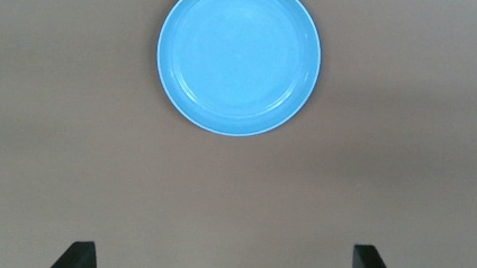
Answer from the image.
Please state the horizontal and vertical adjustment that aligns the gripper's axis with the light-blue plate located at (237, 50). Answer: 0.009 m left, then 0.070 m up.
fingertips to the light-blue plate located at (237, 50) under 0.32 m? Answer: No.
